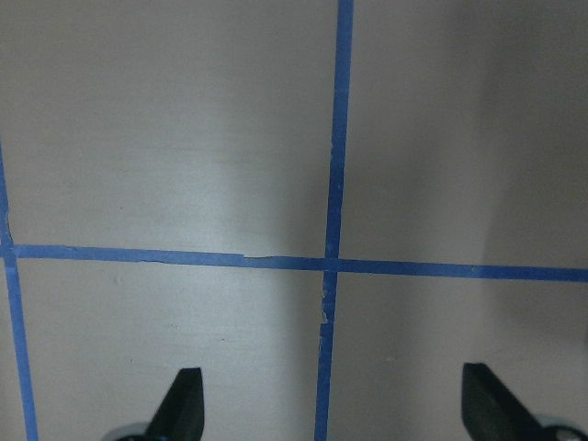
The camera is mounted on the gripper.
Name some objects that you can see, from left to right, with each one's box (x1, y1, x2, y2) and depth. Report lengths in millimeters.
blue tape: [0, 145, 39, 441]; 317 mm
blue tape: [15, 245, 324, 271]; 316 mm
blue tape: [314, 0, 354, 441]; 272 mm
blue tape: [338, 259, 588, 282]; 308 mm

